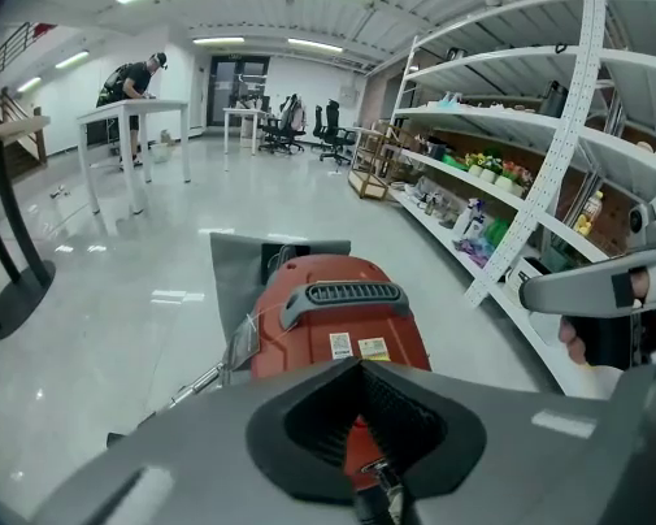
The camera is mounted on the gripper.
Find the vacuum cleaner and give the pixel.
(x=343, y=319)
